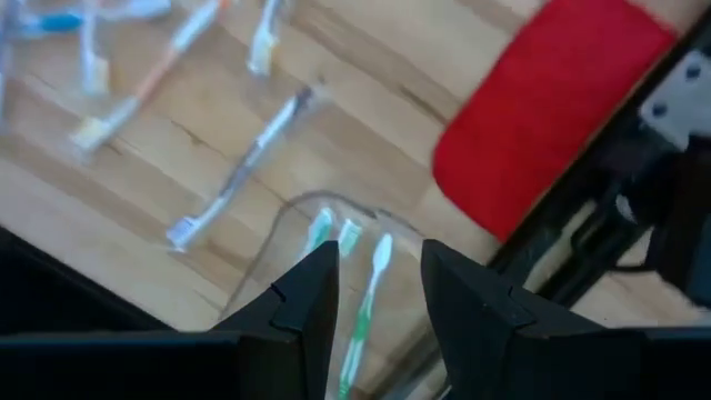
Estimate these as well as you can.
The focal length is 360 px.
depth of the spot at (121, 347): 3.4 cm.
estimated 3D distance, the spot at (497, 73) to the spot at (121, 347): 29.4 cm.
the spot at (139, 340) camera depth: 3.5 cm.
the spot at (559, 256) z distance from camera: 29.8 cm.
farther item, the spot at (187, 256) vs the spot at (457, 105): The spot at (187, 256).
depth reading for the spot at (193, 156): 31.1 cm.
depth reading for the spot at (497, 73): 27.4 cm.
